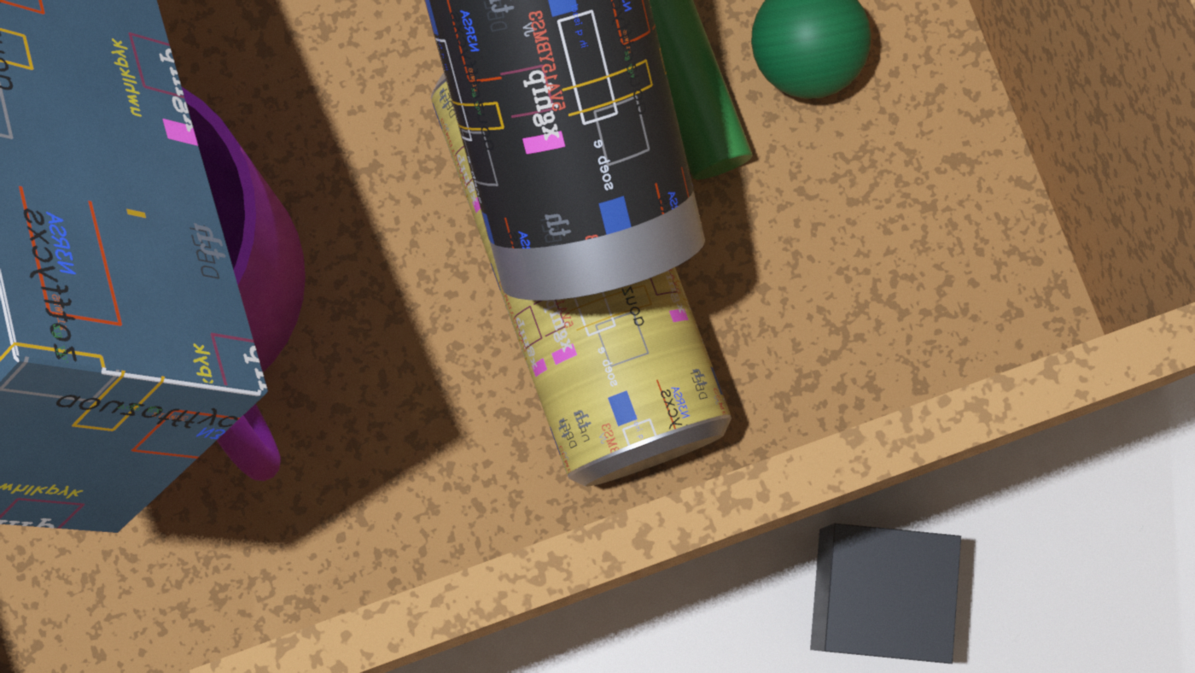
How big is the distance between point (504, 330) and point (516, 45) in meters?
0.14

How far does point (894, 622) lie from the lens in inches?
23.02

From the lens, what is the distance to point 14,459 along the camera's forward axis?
436 millimetres

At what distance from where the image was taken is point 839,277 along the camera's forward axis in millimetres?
635

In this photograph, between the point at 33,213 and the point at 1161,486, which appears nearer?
the point at 33,213

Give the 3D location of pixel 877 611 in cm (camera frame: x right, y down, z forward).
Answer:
(8.3, 8.2, 58.5)

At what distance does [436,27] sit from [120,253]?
4.81 inches

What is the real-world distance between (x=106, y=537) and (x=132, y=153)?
196 millimetres

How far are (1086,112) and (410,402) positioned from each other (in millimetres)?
227

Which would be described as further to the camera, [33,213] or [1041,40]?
[1041,40]

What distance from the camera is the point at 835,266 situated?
0.64m

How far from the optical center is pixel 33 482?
44.7 cm

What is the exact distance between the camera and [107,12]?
487 millimetres

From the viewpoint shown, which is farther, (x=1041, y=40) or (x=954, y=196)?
(x=954, y=196)

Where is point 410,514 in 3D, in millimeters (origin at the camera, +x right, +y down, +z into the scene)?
(-59, 56, 623)

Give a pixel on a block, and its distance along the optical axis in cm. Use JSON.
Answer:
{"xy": [886, 593], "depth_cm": 58.6}

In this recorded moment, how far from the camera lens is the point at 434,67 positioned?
2.115ft

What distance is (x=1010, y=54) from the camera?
0.63 m
